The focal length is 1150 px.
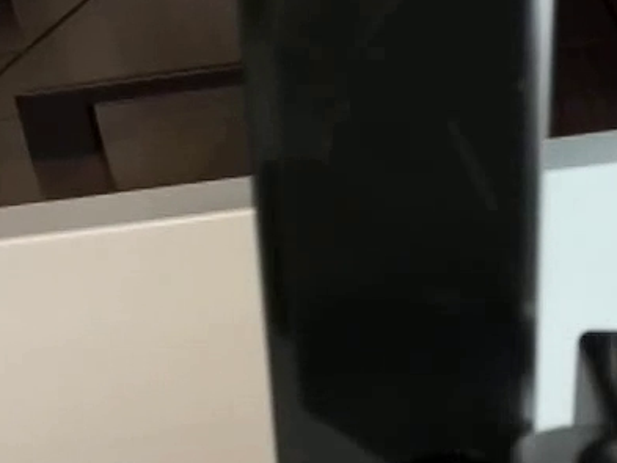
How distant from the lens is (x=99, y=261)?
47.7 cm

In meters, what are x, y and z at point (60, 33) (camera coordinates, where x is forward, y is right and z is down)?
(0.889, -0.183, -0.147)

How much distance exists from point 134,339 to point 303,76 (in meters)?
0.359

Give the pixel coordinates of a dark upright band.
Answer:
(393, 35)

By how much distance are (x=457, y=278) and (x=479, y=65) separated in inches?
1.14

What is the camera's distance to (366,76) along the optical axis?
141mm

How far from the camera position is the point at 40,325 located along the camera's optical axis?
489 millimetres

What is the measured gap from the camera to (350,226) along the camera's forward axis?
0.492 feet

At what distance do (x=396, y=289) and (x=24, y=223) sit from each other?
359mm

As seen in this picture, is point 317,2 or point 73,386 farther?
point 73,386

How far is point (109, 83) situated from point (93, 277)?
0.440ft

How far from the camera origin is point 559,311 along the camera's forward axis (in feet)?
1.514

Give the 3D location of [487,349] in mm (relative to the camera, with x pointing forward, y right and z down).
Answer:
(155, 24, 16)

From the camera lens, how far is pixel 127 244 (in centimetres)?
47.3

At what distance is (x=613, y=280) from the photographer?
454mm

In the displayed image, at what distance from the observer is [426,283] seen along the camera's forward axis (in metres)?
0.152
